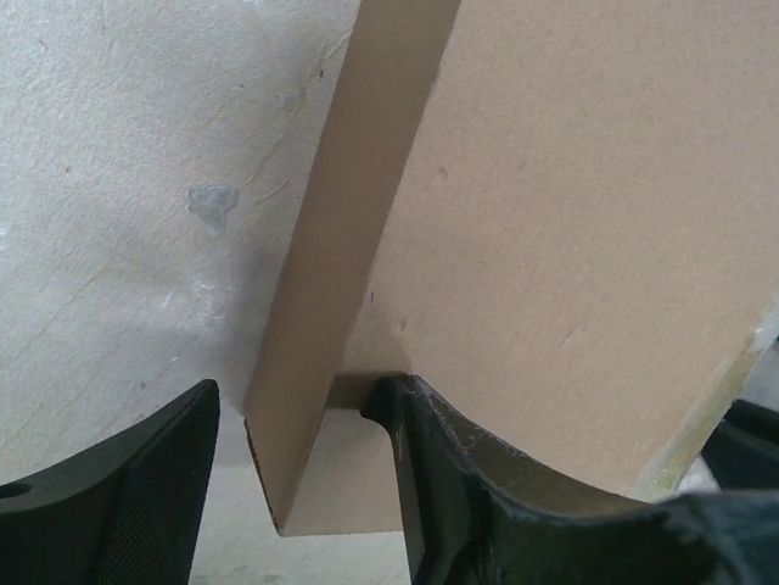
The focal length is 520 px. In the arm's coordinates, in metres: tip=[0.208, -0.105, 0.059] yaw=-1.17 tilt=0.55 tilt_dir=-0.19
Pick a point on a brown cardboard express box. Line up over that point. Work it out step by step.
Brown cardboard express box: at (558, 255)
Where the gripper would land: (311, 383)
Error right in the picture ≈ 0.069 m
Error up in the picture ≈ 0.036 m
Picture right, in the arm's axes = (cos(yaw), sin(yaw)) = (cos(-1.17), sin(-1.17)) = (0.390, -0.921)
Picture up, in the arm's axes = (-sin(yaw), cos(yaw)) = (0.921, 0.390)
Move = error right * picture right + error up * picture up = 0.069 * (0.390, -0.921) + 0.036 * (0.921, 0.390) = (0.060, -0.050) m
Goal = tip + move = (0.208, -0.105) + (0.060, -0.050) = (0.268, -0.155) m
Distance to move = sqrt(0.060^2 + (-0.050)^2) = 0.078 m
Lined up already (within 0.02 m)? 0.078 >= 0.02, so no
